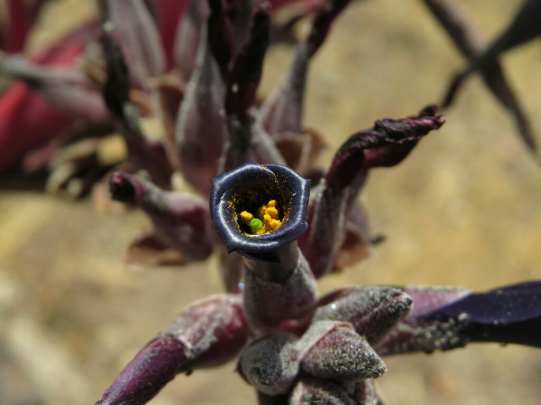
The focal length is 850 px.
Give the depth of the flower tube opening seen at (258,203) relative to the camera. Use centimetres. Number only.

8.3

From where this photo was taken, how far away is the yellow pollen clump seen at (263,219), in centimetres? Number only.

8.2

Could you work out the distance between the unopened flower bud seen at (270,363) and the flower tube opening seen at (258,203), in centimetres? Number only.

1.9

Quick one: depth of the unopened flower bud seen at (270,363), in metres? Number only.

0.091

